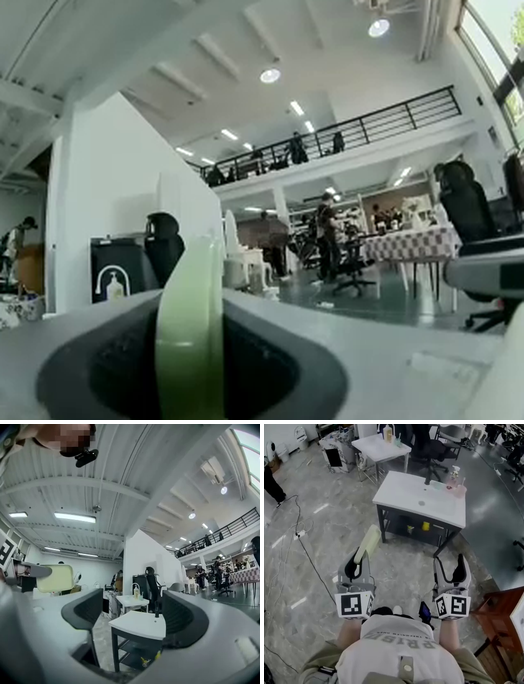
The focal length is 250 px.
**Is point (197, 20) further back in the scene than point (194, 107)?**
No

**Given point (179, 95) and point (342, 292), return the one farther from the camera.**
Point (179, 95), by depth.

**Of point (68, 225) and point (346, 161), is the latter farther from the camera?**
Yes

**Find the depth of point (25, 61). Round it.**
Around 1.2m.

